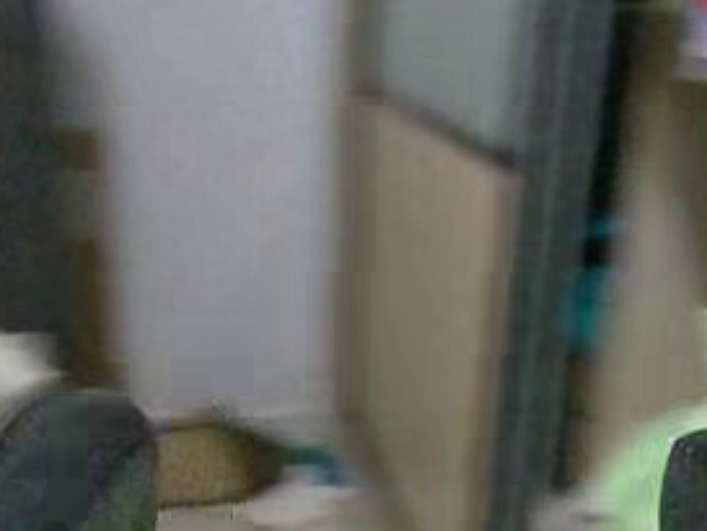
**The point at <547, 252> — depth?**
99.2 cm

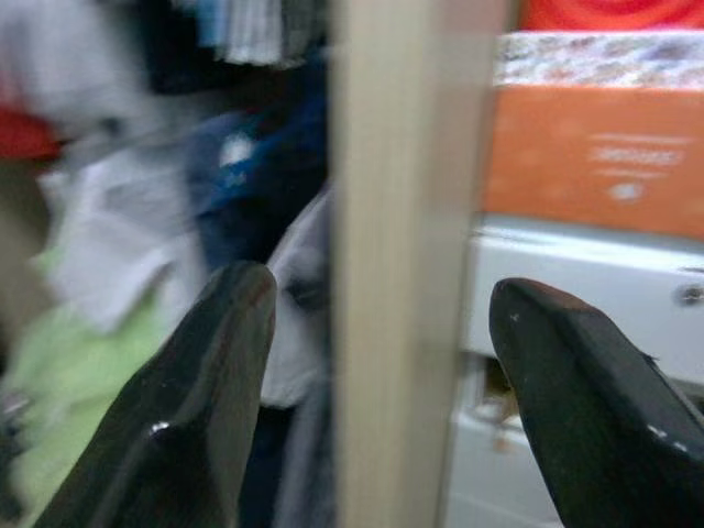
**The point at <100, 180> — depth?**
52.2 cm

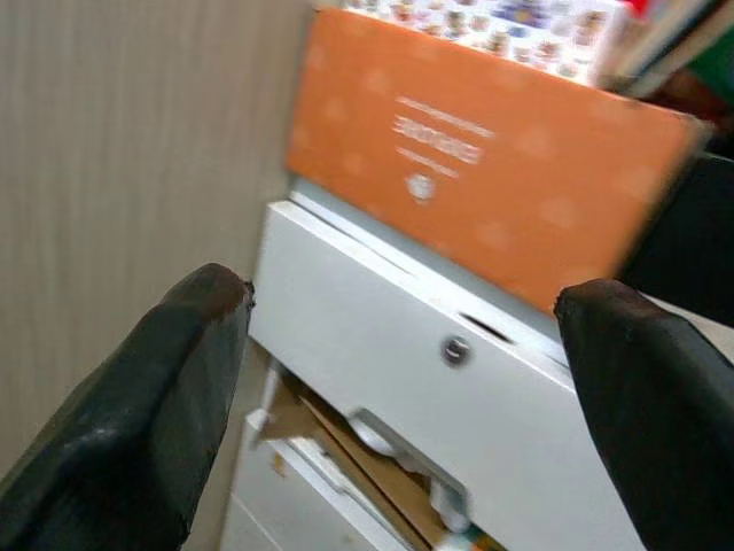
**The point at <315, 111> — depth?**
34.8 cm

